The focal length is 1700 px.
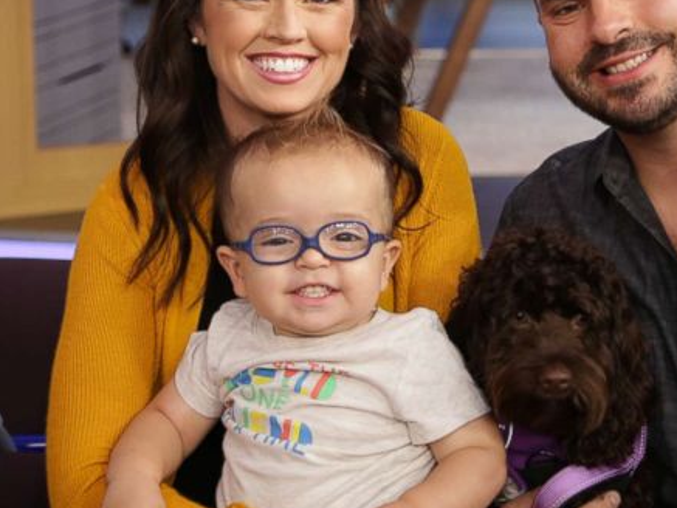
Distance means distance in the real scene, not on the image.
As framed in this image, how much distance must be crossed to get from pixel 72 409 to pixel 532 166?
3.40m

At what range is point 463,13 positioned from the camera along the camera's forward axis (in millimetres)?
5681

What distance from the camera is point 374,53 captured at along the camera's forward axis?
2.27 metres

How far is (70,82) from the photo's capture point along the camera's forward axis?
5.03 metres

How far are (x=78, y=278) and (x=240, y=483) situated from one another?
0.35 meters

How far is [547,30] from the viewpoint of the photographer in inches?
81.4

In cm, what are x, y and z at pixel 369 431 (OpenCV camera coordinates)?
(4, 20, 195)

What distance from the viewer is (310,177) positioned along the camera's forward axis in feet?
6.41

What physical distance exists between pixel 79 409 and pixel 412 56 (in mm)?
663

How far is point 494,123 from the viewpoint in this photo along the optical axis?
621 cm

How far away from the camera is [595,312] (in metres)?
1.88

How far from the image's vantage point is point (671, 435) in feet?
6.68

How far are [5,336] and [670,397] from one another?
1118 millimetres

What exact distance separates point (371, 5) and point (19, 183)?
2835 millimetres

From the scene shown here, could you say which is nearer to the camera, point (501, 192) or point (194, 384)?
point (194, 384)

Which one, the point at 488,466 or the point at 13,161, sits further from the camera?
the point at 13,161

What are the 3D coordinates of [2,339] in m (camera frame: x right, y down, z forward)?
(-0.52, 0.13, 2.68)

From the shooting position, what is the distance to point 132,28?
5.34m

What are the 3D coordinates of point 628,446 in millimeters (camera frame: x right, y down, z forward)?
(335, 224, 1947)

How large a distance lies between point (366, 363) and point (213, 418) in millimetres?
239
